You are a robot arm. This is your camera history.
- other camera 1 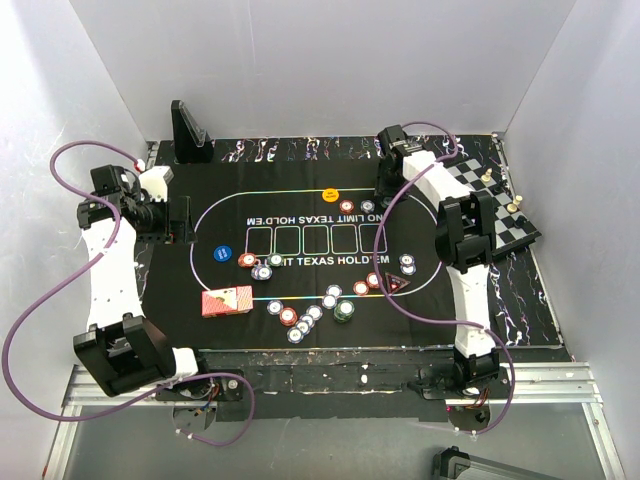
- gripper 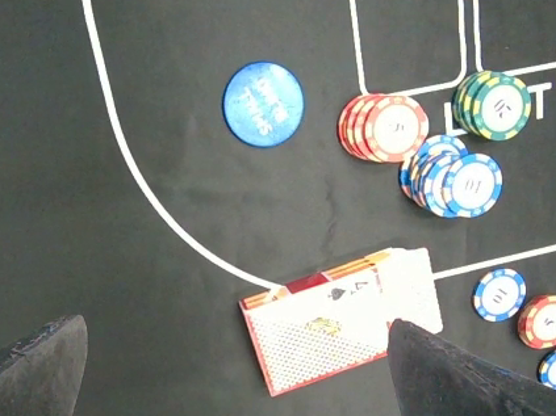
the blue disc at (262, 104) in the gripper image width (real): 50 millimetres
